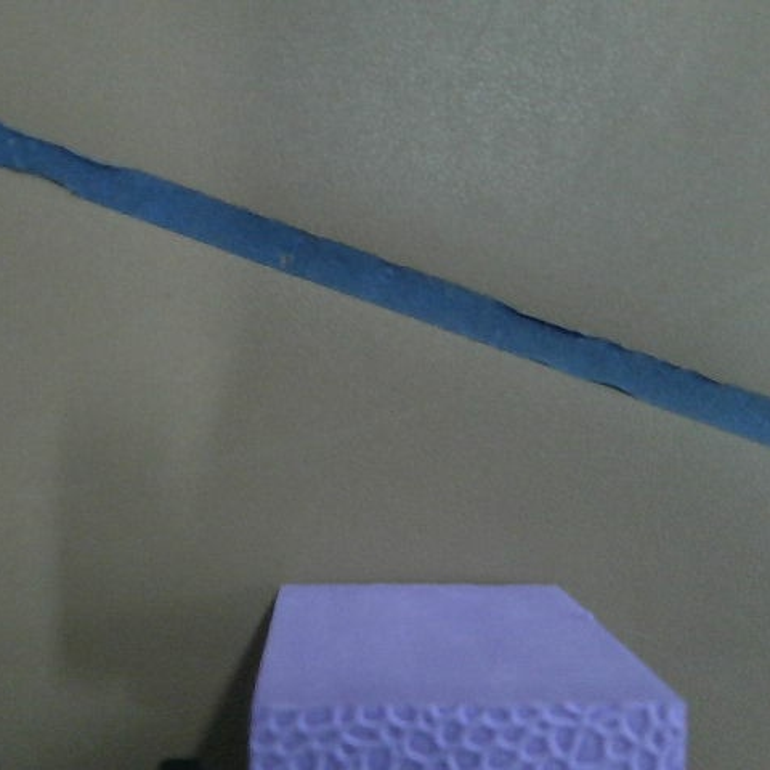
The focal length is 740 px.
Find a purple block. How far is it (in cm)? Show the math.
Position in the image: (414, 677)
Edge pixels: (259, 676), (656, 676)
Apparent span = 656 − 259 = 397 px
Real span ≈ 6.2 cm
Depth = focal length × real span / apparent span = 740 × 6.2 / 397 = 11.6 cm
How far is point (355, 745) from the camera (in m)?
0.105
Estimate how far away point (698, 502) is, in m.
0.163
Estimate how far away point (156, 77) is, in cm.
16.1
